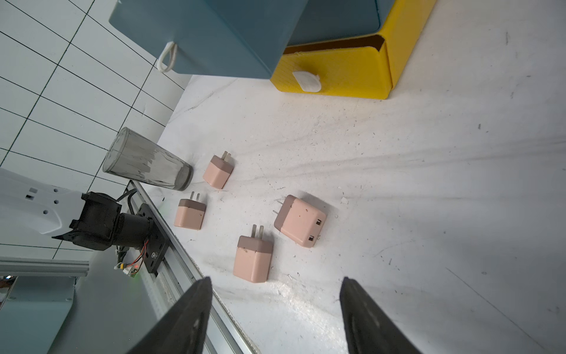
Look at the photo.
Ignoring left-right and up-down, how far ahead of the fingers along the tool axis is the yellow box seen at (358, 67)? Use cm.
16.7 cm

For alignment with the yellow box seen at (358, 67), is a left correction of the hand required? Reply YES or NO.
NO

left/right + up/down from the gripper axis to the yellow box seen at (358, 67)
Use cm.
8.3 cm right / 9.1 cm up

